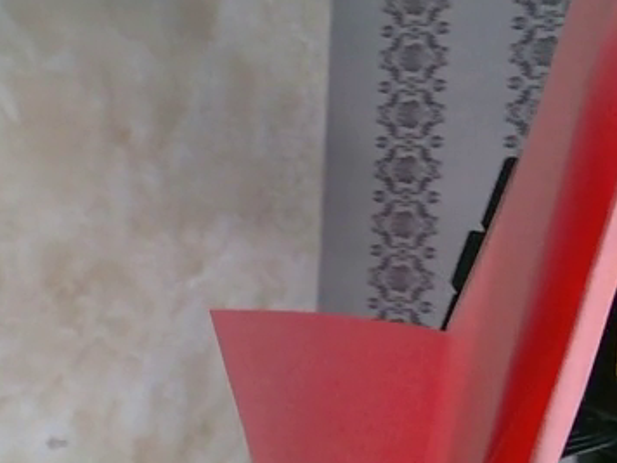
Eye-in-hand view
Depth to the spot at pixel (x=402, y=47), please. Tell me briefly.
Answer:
0.761 m from the camera.
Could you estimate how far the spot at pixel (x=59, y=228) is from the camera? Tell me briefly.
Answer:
Roughly 0.291 m.
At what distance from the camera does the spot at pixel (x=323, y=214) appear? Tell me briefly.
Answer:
Maybe 0.780 m.
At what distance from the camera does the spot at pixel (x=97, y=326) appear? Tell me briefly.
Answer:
That's 0.322 m.
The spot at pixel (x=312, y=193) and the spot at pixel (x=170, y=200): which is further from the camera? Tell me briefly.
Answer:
My answer is the spot at pixel (x=312, y=193).
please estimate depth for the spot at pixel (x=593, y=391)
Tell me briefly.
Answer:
The depth is 0.184 m.
